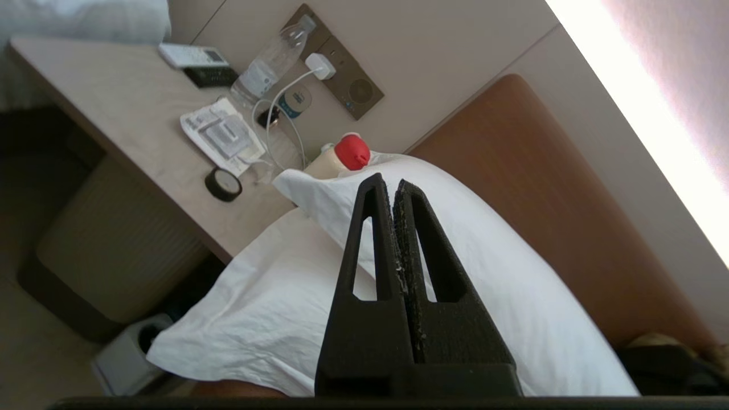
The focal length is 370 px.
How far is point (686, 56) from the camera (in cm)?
78.4
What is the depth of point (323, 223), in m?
0.482
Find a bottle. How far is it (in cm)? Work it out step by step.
Location: (279, 54)
Edges: (238, 98), (312, 20)
Apparent size = sqrt((312 - 238)^2 + (98 - 20)^2) = 108 px
Actual size: about 24.9 cm
Distance from the camera = focal length * actual size / apparent size = 370 * 24.9 / 108 = 85.3 cm
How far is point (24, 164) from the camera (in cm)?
98.8
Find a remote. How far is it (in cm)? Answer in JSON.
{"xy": [206, 76], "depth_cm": 79.3}
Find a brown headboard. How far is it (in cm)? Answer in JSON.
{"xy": [502, 147], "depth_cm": 85.3}
